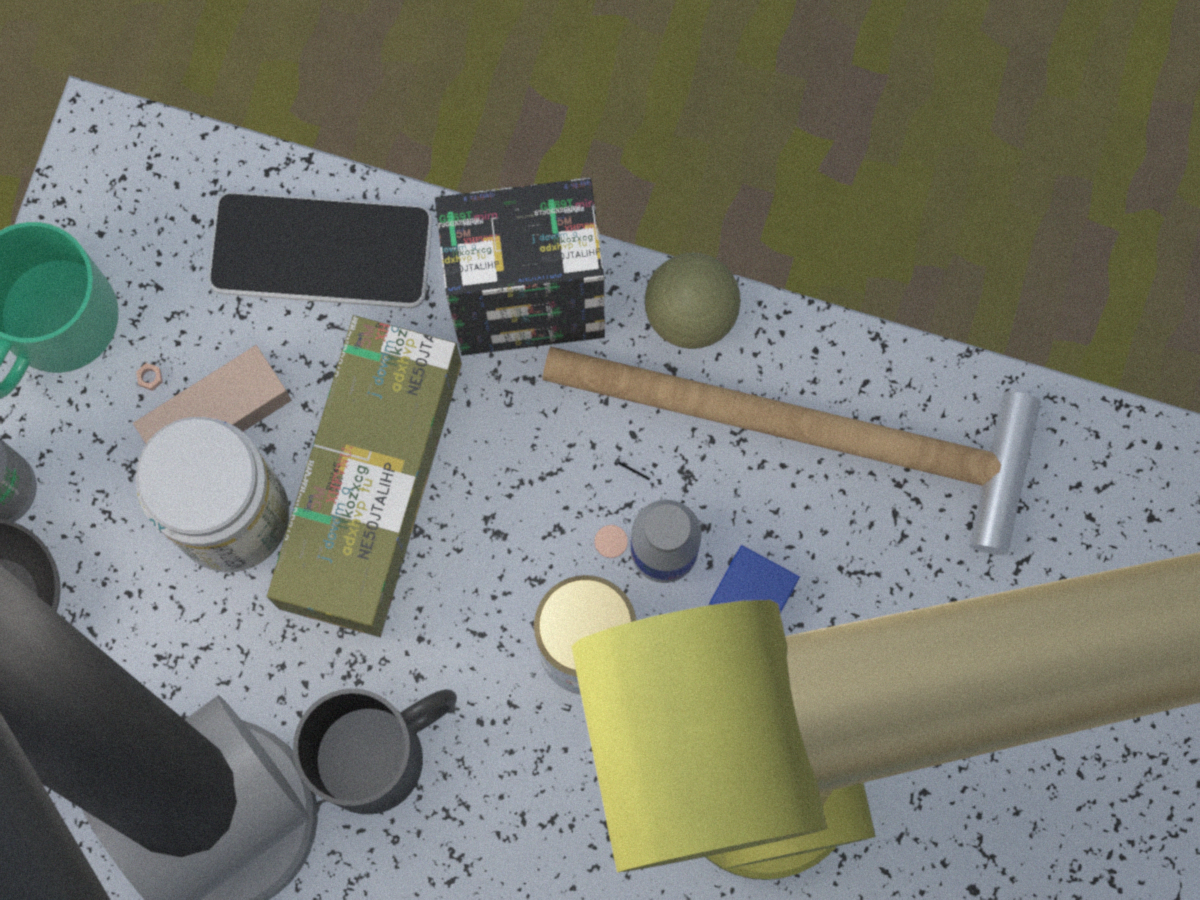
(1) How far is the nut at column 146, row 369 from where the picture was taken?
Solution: 1.72 meters.
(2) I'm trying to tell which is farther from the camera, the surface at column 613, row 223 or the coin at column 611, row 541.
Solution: The surface at column 613, row 223.
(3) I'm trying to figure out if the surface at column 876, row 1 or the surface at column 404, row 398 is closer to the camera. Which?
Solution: The surface at column 404, row 398.
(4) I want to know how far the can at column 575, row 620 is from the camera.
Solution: 1.57 meters.
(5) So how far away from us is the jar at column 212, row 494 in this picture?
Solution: 1.55 meters.
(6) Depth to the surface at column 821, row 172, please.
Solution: 2.51 meters.
